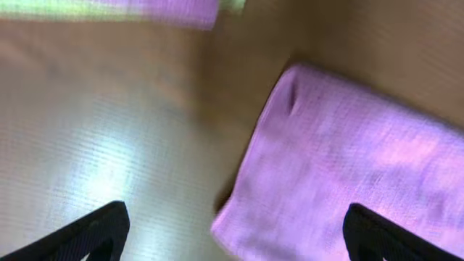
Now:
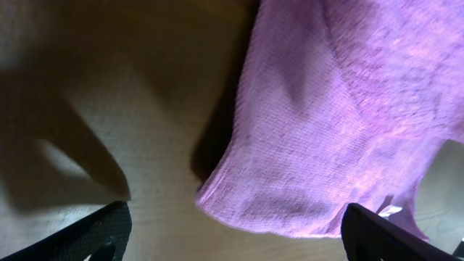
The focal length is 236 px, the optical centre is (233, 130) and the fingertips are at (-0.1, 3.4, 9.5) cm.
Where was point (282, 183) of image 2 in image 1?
[273, 234]
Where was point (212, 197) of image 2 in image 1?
[220, 226]
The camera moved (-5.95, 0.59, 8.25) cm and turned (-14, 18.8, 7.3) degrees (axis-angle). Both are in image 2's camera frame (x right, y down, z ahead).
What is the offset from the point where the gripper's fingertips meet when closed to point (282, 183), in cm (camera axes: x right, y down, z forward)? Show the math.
Match in image 1: (273, 234)
Lens distortion: small
With the camera's turn undone = (273, 234) rotated by (14, -18.8, -7.3) degrees = (203, 169)
Parallax in x = 203 - 282 = -79 px
Pixels from centre = 203 - 233 = -30 px
Depth = (focal length × move right - pixels from centre × move ahead) / parallax = (236 × (-5.95) - (-30) × 8.25) / (-79) = (-1404.2 - (-247.5)) / (-79) = -1156.7 / (-79) = 14.6 cm
Right of the camera = (x - centre x) × depth / focal length = (282 - 233) × 14.6 / 236 = 3.0 cm
Down from the camera = (y - centre y) × depth / focal length = (183 - 130) × 14.6 / 236 = 3.3 cm
From the fingertips = (right, down, depth) - fingertips = (3.0, 3.3, 14.6) - (-0.1, 3.4, 9.5) = (3.1, -0.1, 5.1) cm
Would the fingertips close on that exact spot? no
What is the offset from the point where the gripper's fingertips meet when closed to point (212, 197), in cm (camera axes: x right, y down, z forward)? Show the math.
Match in image 1: (220, 226)
Lens distortion: small
With the camera's turn undone = (220, 226) rotated by (14, -18.8, -7.3) degrees = (151, 173)
Parallax in x = 151 - 212 = -61 px
Pixels from centre = 151 - 233 = -82 px
Depth = (focal length × move right - pixels from centre × move ahead) / parallax = (236 × (-5.95) - (-82) × 8.25) / (-61) = (-1404.2 - (-676.5)) / (-61) = -727.7 / (-61) = 11.9 cm
Right of the camera = (x - centre x) × depth / focal length = (212 - 233) × 11.9 / 236 = -1.1 cm
Down from the camera = (y - centre y) × depth / focal length = (197 - 130) × 11.9 / 236 = 3.4 cm
From the fingertips = (right, down, depth) - fingertips = (-1.1, 3.4, 11.9) - (-0.1, 3.4, 9.5) = (-1.0, 0.0, 2.4) cm
Would the fingertips close on that exact spot? no
